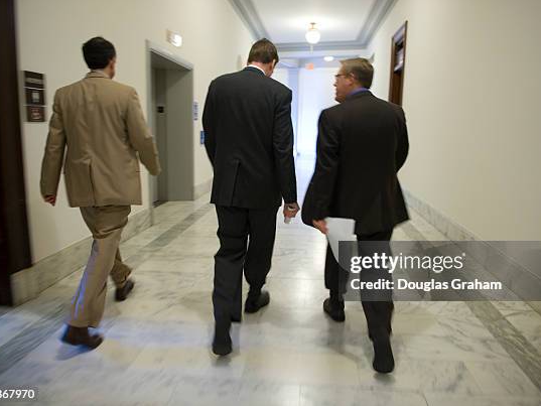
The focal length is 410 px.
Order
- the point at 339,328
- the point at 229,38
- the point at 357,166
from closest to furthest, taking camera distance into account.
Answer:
the point at 357,166 < the point at 339,328 < the point at 229,38

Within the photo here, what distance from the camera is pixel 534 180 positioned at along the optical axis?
2.64 meters

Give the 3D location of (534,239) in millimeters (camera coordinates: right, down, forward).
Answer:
(1733, 238, 2639)

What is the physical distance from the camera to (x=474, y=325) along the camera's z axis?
2.45 metres

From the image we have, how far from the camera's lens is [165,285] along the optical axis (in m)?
3.02

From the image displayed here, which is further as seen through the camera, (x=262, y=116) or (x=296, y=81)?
(x=296, y=81)

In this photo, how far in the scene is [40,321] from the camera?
2.43 meters

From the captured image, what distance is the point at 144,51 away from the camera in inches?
171

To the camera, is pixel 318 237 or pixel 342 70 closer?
pixel 342 70

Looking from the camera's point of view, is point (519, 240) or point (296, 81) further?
point (296, 81)

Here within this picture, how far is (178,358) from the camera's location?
208cm

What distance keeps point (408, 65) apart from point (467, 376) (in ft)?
18.1

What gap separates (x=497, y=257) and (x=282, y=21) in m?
8.40

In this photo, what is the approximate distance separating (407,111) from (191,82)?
3375mm

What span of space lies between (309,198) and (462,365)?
1.13 metres

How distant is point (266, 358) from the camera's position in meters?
2.09

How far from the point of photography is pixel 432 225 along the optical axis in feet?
15.8

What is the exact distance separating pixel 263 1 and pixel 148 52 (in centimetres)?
481

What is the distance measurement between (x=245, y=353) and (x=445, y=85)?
12.3 feet

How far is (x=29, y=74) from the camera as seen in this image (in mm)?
2644

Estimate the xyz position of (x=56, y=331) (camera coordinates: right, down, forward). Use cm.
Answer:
(-119, 72, 233)

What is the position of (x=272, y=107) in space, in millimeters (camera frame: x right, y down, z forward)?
(11, -483, 2069)

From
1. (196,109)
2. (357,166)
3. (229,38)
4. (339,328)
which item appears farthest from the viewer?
(229,38)
